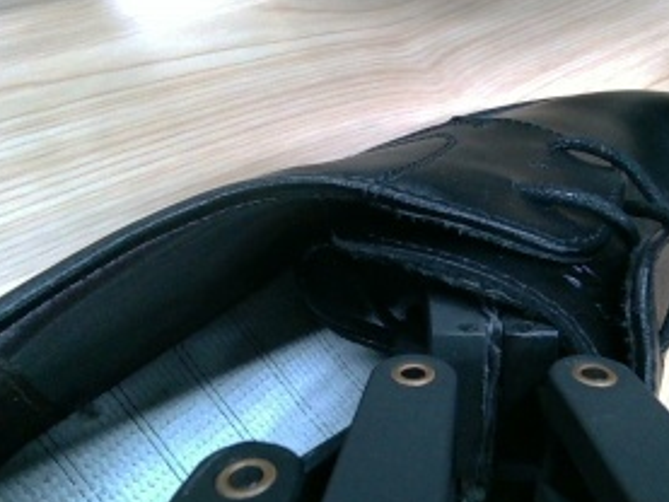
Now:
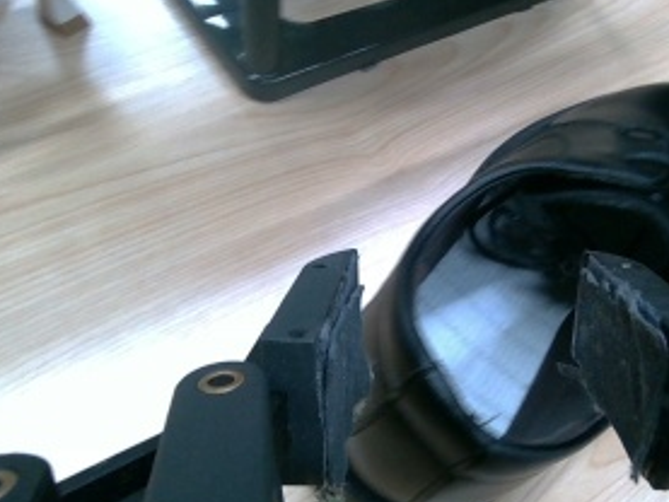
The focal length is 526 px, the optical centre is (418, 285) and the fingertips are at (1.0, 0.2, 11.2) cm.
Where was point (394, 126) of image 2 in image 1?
[450, 39]
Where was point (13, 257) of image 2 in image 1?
out of view
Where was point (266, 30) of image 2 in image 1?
out of view
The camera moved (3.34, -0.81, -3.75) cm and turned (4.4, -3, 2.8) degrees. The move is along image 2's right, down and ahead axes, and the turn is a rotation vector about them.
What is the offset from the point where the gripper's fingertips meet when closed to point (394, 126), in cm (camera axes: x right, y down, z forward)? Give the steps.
Match in image 1: (450, 39)
Lens distortion: small
With the camera's turn undone = (450, 39) rotated by (-4.4, 3, -2.8) degrees = (466, 84)
Disparity in x = 466 - 394 = 72 px
Pixels from centre = 466 - 418 = 48 px
Depth = (focal length * move right - pixels from centre * move ahead) / disparity = (526 * 3.34 - 48 * (-3.75)) / 72 = (1756.84 - (-180)) / 72 = 1936.84 / 72 = 26.9 cm
Right of the camera = (x - centre x) * depth / focal length = (394 - 418) * 26.9 / 526 = -1.2 cm
Down from the camera = (y - centre y) * depth / focal length = (126 - 285) * 26.9 / 526 = -8.1 cm
From the fingertips = (right, down, depth) - fingertips = (-1.2, -8.1, 26.9) - (1.0, 0.2, 11.2) = (-2.2, -8.3, 15.7) cm
Between the fingers? no
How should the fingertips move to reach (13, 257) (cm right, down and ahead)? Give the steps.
Match in image 1: out of view, so can't triangulate
Depth ≈ 19.8 cm
Right of the camera ≈ -15.4 cm
Down from the camera ≈ -1.1 cm
From the fingertips = (right, down, depth) - fingertips = (-15.4, -1.1, 19.8) - (1.0, 0.2, 11.2) = (-16.4, -1.3, 8.6) cm
Between the fingers? no
